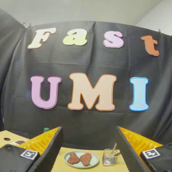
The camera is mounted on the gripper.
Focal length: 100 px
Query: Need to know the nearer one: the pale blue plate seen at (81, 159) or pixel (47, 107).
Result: The pale blue plate seen at (81, 159).
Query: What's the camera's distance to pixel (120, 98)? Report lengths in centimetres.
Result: The camera is 75.8 cm from pixel (120, 98).
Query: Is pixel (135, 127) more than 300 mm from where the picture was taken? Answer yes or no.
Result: yes
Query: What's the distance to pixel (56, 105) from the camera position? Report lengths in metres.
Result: Around 0.769 m.
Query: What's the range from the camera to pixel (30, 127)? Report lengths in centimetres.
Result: It's about 74.0 cm away.
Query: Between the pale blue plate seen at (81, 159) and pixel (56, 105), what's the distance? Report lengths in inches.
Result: Looks like 19.0 in.
